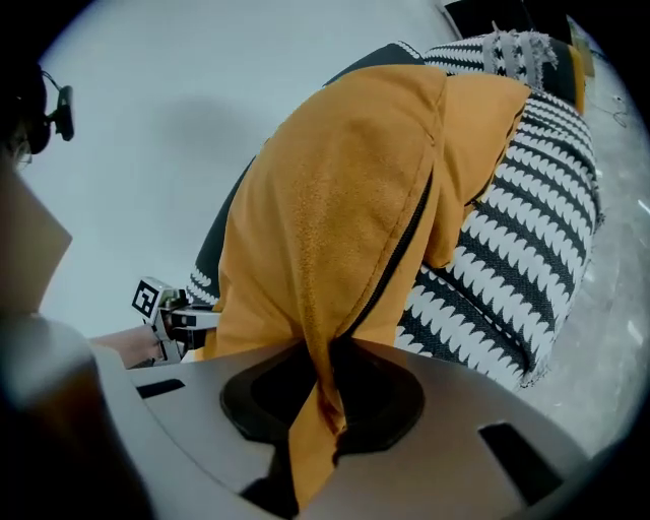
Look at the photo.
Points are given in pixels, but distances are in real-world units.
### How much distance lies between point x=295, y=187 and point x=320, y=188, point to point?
1.5 centimeters

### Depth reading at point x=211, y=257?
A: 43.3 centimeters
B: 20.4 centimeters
A: 43.3 centimeters

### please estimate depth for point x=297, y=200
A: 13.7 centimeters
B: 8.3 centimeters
B: 8.3 centimeters

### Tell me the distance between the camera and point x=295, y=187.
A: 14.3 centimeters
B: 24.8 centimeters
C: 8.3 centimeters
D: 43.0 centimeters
C: 8.3 centimeters

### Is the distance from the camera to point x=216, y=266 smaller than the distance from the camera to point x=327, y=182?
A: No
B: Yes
A: No

